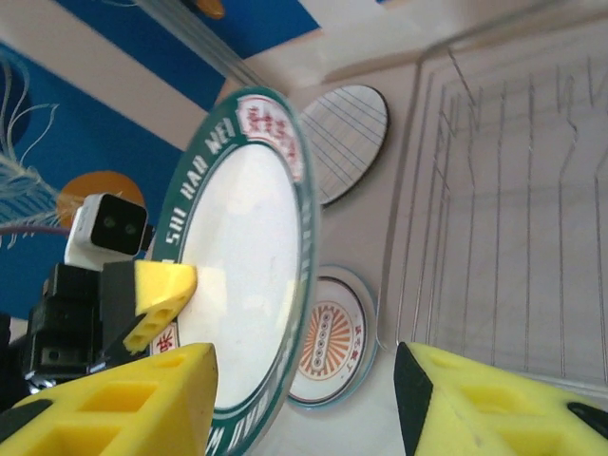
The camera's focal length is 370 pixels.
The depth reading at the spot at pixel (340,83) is 0.784 m.
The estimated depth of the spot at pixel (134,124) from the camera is 0.739 m.
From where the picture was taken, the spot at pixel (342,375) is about 0.499 m away.
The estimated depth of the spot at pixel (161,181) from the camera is 0.788 m.
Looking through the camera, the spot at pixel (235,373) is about 0.167 m away.
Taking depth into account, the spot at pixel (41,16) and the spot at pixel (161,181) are 0.338 m apart.
